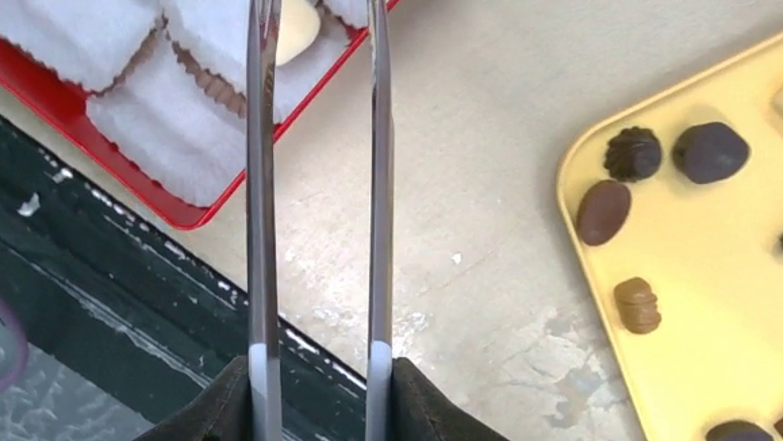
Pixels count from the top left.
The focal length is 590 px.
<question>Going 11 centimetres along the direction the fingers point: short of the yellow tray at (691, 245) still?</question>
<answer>yes</answer>
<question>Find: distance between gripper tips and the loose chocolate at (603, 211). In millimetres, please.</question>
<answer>roughly 234 millimetres</answer>
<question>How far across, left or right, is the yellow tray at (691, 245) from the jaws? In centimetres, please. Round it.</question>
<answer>right by 21 centimetres</answer>
